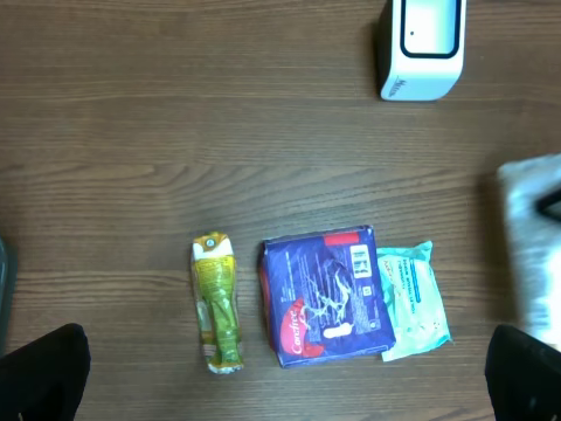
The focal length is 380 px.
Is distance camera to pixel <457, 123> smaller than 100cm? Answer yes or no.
Yes.
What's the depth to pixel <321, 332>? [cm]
37.3cm, roughly.
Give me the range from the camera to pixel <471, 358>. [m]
That's 0.441m.
